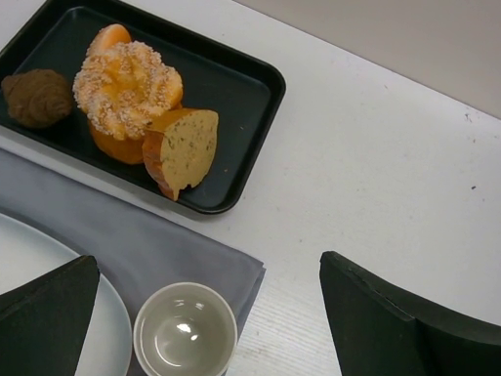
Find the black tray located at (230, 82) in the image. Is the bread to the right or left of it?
left
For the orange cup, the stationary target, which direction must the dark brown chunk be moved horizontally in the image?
right
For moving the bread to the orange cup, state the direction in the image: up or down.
down
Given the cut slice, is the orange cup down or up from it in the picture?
down
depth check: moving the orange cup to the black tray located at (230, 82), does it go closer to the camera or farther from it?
farther
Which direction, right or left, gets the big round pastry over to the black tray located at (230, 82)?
right
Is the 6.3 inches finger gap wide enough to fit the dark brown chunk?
yes
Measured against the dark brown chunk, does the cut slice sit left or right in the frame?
right
